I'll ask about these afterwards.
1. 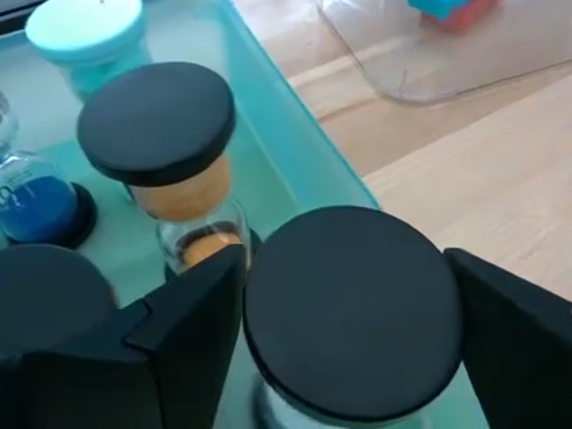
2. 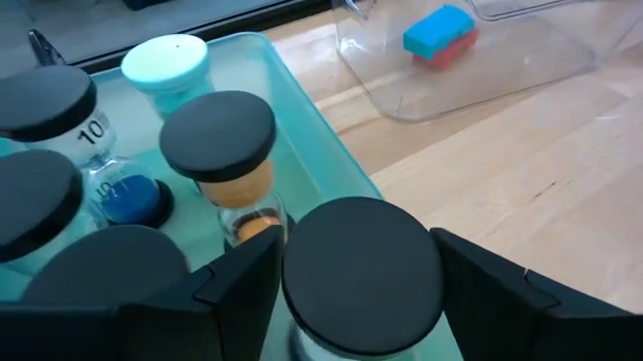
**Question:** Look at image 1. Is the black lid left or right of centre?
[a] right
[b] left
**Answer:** b

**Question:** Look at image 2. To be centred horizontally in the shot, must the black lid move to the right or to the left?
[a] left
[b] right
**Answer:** b

